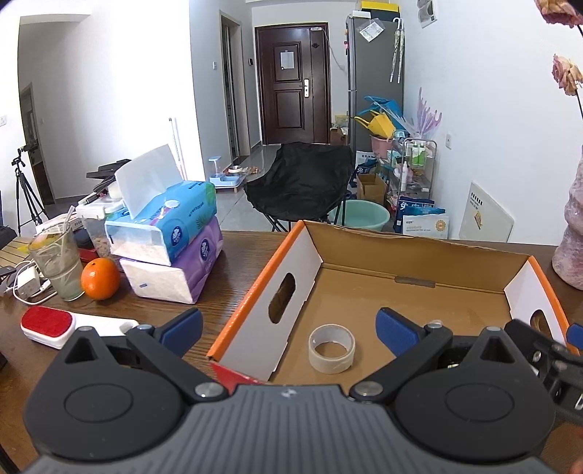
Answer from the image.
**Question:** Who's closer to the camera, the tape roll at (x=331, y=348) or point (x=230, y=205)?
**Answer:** the tape roll at (x=331, y=348)

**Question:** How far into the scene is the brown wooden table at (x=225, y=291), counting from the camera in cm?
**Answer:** 35.2 centimeters

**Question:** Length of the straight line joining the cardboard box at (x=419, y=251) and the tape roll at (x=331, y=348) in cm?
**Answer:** 16.9 centimeters

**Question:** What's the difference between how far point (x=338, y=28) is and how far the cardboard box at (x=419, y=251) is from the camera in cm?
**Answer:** 295.0 centimeters

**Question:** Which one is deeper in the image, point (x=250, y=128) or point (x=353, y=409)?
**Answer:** point (x=250, y=128)

